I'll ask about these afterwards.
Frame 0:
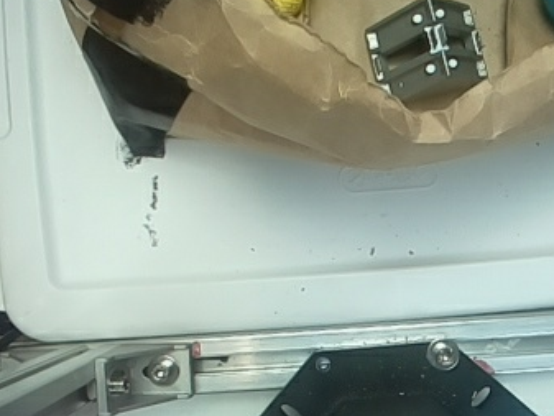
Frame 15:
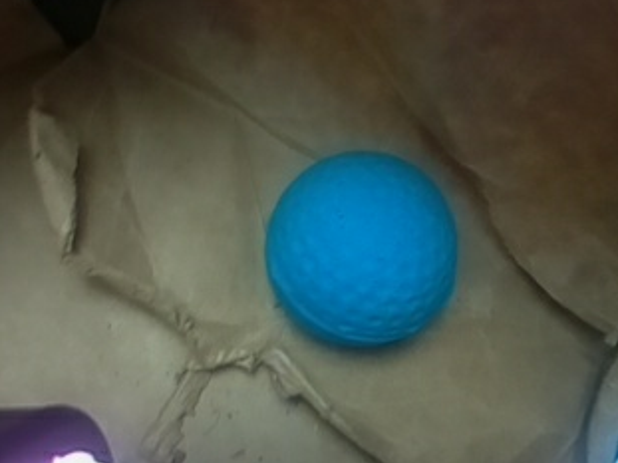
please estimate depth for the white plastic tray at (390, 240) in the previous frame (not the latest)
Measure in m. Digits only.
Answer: 0.282
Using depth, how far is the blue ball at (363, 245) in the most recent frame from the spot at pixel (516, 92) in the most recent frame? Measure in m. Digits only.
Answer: 0.044
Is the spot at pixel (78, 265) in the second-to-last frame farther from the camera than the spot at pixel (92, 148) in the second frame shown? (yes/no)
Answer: Yes
